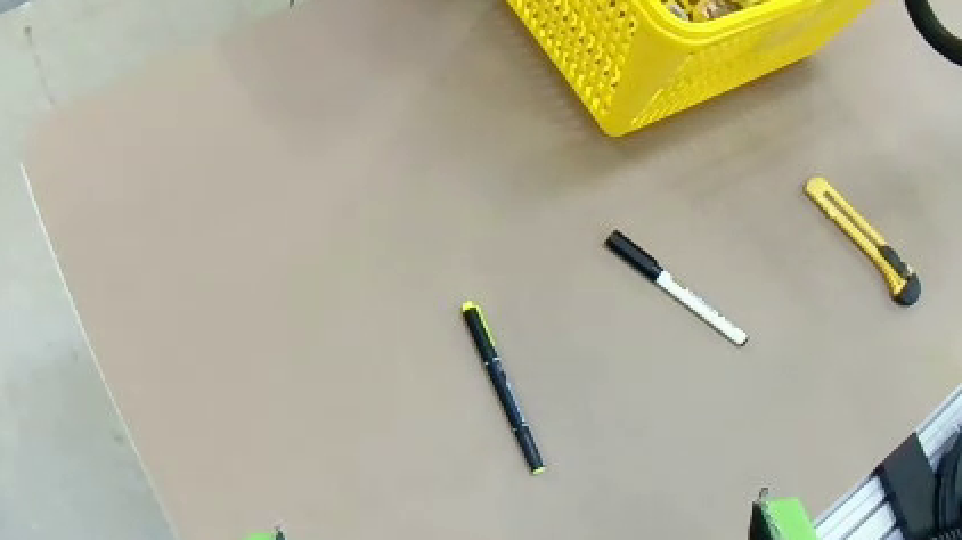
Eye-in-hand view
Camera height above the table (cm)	55.9
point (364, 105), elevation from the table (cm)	0.0
